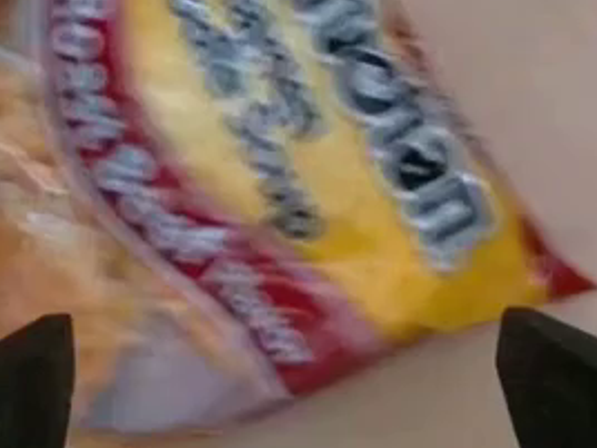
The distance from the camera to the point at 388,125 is 12.6 cm.
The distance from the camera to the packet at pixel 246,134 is 12.8 cm.
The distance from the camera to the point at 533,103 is 16.1 cm.
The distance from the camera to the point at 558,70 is 16.1 cm.
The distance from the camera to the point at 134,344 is 12.9 cm.
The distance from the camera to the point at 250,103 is 12.9 cm.
